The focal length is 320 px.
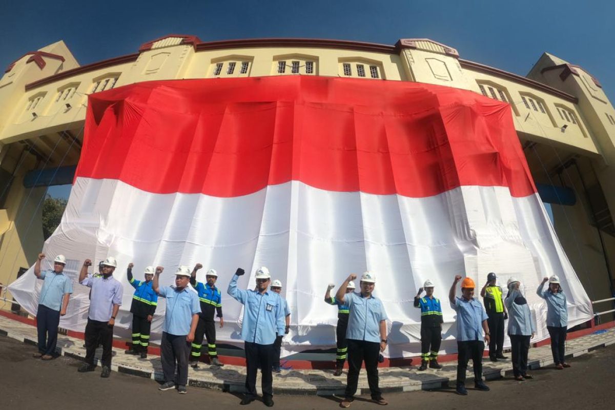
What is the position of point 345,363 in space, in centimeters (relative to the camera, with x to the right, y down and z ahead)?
(69, 289, 595)

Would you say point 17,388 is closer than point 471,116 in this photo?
Yes

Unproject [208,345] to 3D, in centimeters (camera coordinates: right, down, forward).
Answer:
(-171, 245, 564)

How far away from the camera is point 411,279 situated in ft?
23.2

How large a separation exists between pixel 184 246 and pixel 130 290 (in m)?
1.51

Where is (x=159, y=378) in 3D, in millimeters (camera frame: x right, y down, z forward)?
(-2082, 2451, 4574)

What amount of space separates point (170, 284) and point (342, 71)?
9779mm

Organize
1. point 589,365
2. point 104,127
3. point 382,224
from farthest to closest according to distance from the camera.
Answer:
point 104,127 → point 382,224 → point 589,365

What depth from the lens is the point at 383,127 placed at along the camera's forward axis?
9.26 meters

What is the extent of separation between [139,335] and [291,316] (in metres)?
2.81

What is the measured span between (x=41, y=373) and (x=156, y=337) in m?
2.27

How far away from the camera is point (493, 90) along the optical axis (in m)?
13.5

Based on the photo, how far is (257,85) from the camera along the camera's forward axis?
9875 millimetres

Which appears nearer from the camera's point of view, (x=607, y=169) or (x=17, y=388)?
(x=17, y=388)

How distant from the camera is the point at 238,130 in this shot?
30.7 feet

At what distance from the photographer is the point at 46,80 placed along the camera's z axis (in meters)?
15.0

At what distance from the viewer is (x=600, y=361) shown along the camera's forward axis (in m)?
5.43

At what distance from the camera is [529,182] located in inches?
361

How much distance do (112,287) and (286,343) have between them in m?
3.05

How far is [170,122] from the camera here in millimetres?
9617

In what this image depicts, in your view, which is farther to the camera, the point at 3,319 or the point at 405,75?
the point at 405,75

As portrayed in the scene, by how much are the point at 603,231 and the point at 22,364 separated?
1971 cm

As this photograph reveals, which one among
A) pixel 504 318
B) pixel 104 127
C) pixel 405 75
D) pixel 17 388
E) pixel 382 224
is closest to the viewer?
pixel 17 388
